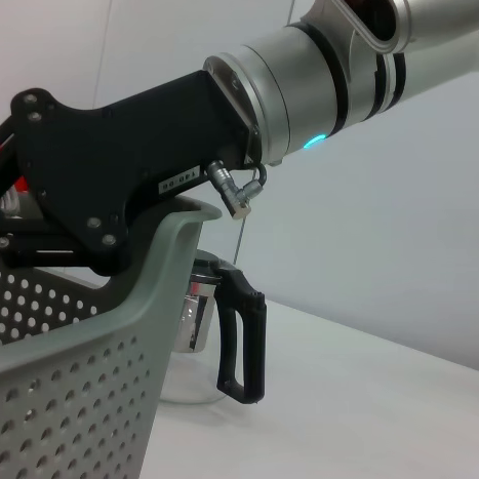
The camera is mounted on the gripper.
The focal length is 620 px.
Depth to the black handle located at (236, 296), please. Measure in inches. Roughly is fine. About 20 in from the camera.
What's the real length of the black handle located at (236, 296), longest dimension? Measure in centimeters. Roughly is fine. around 11 cm
